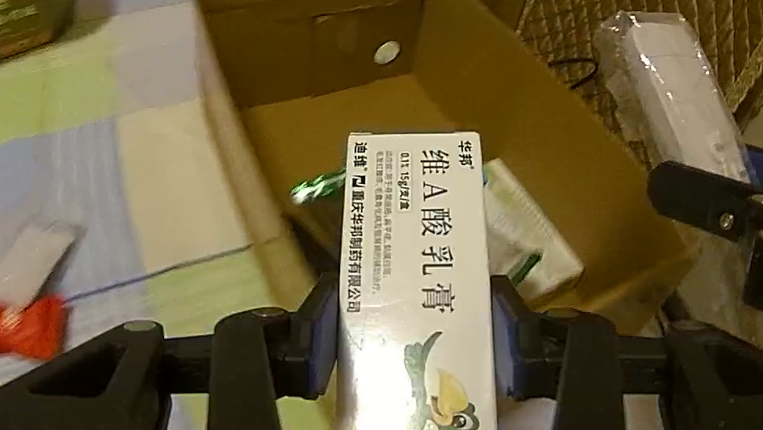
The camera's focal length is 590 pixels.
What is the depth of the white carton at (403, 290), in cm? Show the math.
Actual size ~ 3.6 cm
Edge pixels: (339, 290), (490, 290)
Size in pixels = 490 - 339 = 151 px
Distance = focal length * actual size / size in pixels = 590 * 3.6 / 151 = 14.1 cm
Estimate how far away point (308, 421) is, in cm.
30.1
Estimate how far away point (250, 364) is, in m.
0.082
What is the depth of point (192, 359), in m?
0.091
